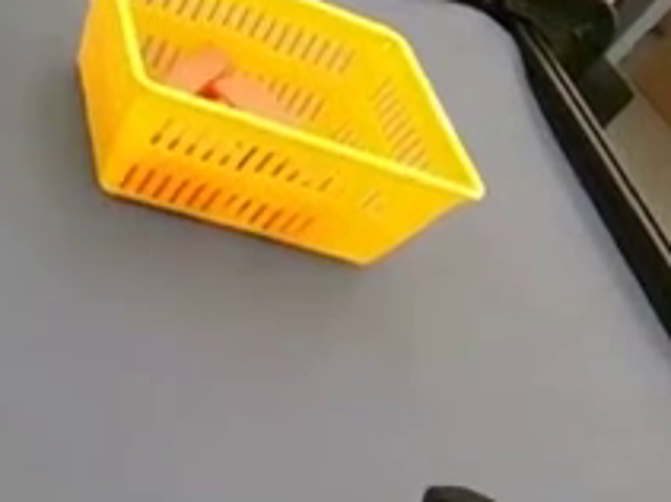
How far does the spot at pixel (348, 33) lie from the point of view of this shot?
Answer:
It's 18.6 inches away.
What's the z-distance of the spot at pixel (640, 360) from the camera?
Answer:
It's about 20.7 inches away.
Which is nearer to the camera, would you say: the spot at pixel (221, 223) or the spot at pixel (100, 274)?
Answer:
The spot at pixel (100, 274), I think.
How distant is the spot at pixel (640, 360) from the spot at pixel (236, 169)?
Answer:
They're about 9.6 inches apart.
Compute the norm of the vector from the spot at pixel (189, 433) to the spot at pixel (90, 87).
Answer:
About 6.2 inches, straight-line.
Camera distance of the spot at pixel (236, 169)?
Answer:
I'd say 14.9 inches.
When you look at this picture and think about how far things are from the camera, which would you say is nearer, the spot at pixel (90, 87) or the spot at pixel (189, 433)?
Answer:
Closer: the spot at pixel (189, 433)
